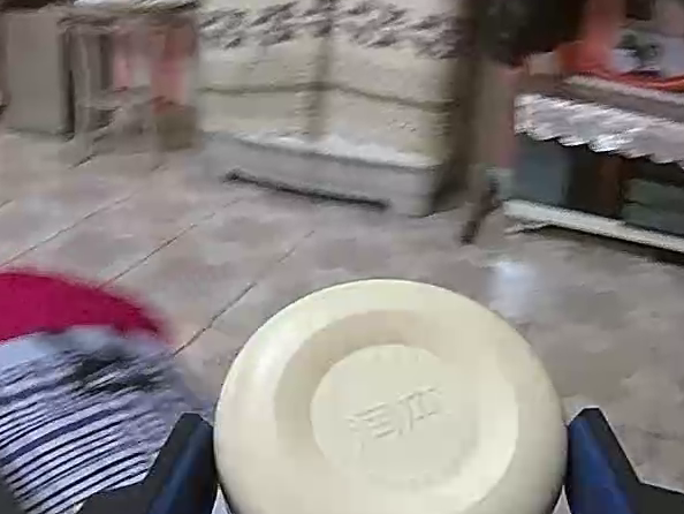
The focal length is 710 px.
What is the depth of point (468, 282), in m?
1.696
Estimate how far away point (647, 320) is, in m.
1.590
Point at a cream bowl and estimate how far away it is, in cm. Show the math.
Position in the image: (388, 446)
Opposite edges: (215, 448), (565, 448)
Apparent span = 565 - 215 = 350 px
Actual span: about 5.6 cm
Depth = focal length * actual span / apparent span = 710 * 5.6 / 350 = 11.4 cm
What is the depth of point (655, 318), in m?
1.606
